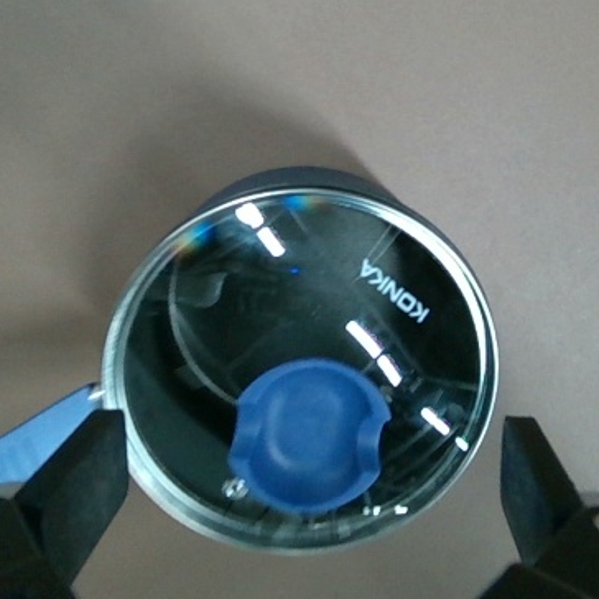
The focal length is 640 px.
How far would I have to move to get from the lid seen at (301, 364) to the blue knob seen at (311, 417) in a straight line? The vector from the lid seen at (301, 364) to the blue knob seen at (311, 417) has a length of 2.5 centimeters.
